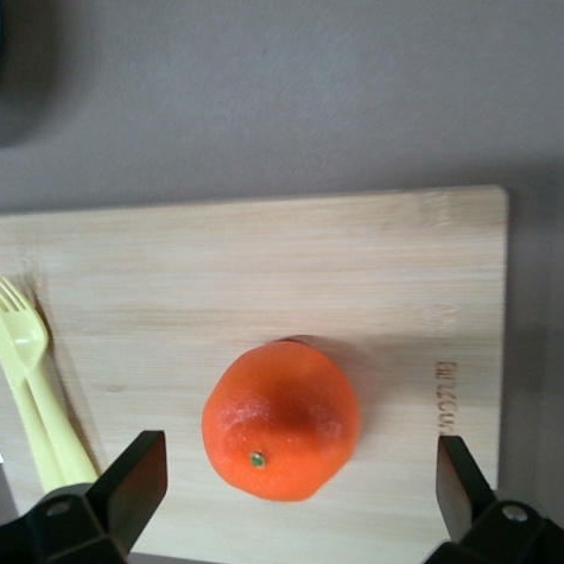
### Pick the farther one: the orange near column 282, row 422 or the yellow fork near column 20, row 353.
the yellow fork

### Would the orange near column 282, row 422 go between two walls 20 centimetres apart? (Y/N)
Y

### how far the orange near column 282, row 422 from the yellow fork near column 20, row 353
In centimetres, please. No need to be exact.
approx. 18 centimetres

